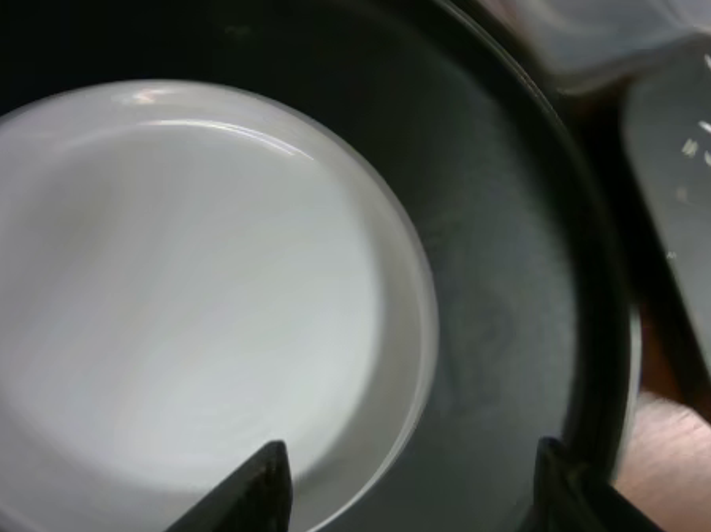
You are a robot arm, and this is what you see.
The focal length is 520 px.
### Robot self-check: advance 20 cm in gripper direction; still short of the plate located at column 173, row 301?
Nope.

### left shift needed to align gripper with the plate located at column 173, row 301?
Yep.

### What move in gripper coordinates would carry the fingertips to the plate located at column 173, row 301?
9.6 cm to the left, then 2.4 cm down, then 10.9 cm forward.

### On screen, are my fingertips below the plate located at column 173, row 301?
Yep.

